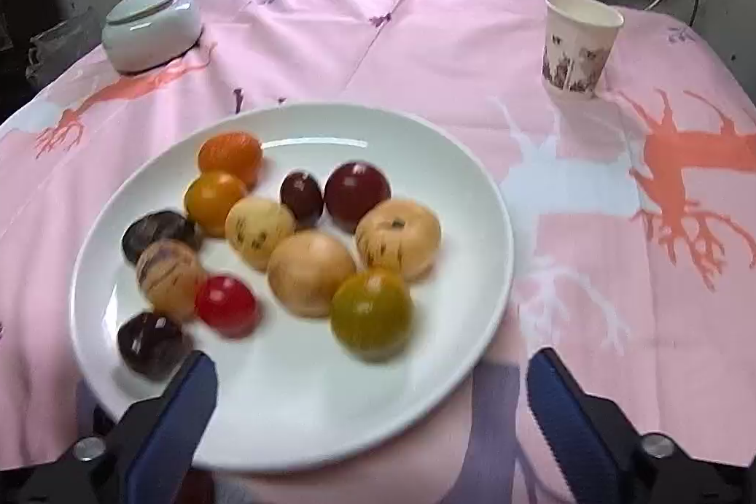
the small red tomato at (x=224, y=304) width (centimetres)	3.4
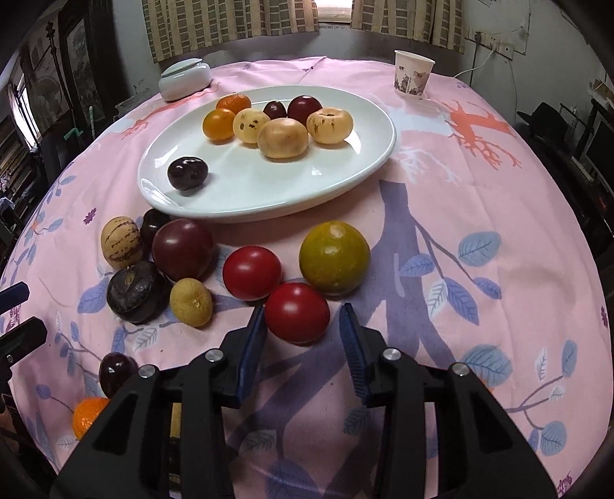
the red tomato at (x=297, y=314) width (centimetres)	3.2
